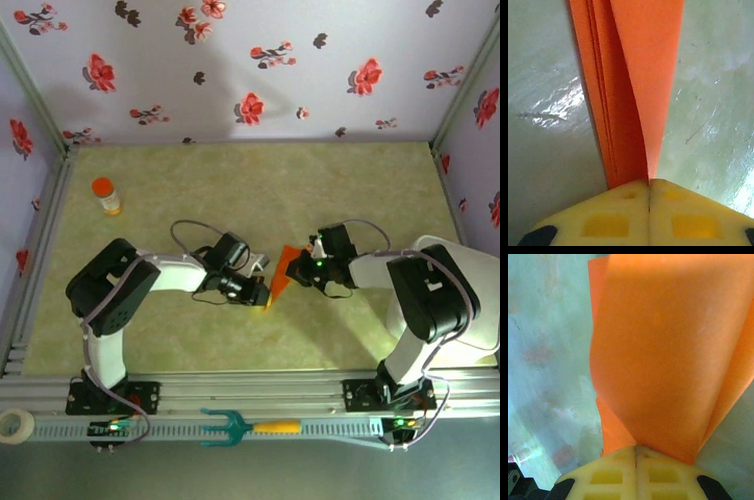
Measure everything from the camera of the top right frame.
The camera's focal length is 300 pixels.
- the layers near (634, 52) sideways distance from gripper (mm): left: 4
- forward distance from the jaw tips along the gripper's pointing direction to the layers near (634, 52) (mm): 7
